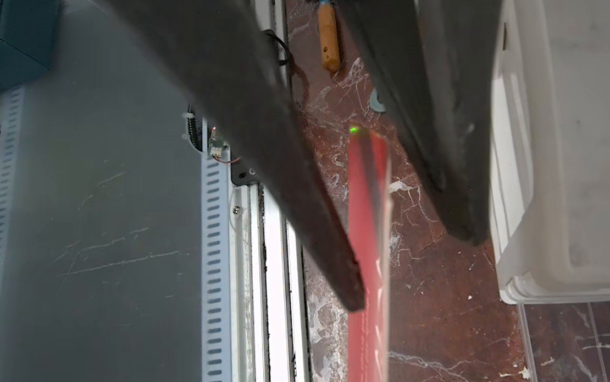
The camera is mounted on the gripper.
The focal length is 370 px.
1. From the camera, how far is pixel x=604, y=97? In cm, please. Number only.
16.5
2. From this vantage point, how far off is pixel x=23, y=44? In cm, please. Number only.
66.5
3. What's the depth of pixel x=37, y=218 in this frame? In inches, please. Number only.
25.1
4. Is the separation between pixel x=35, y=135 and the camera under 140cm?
Yes
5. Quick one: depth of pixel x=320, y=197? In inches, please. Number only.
2.5
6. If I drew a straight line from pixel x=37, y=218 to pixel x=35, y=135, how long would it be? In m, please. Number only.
0.131
